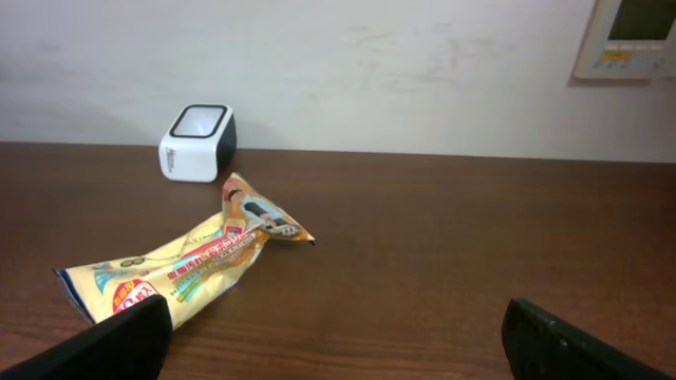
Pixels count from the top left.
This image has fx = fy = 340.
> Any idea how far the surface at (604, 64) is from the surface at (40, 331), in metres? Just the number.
0.764
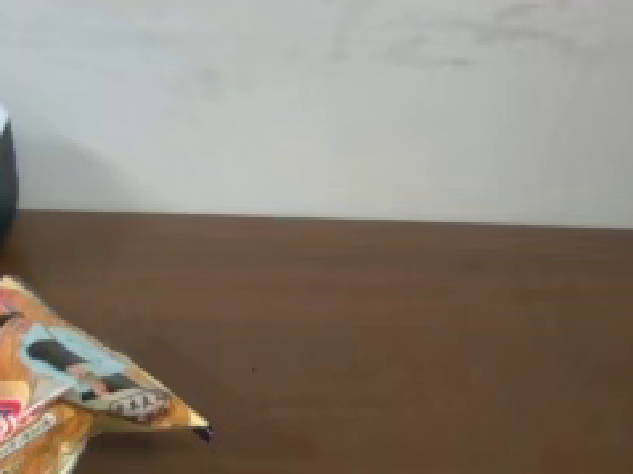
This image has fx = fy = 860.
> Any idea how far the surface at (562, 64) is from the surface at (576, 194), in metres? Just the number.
0.092
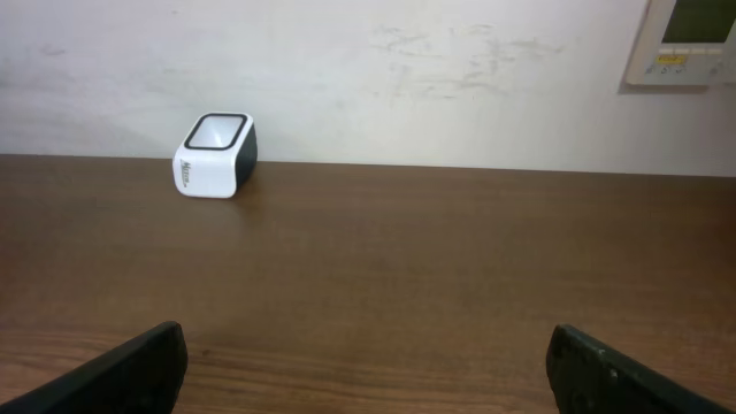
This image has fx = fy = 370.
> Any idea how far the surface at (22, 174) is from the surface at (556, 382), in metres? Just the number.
0.785
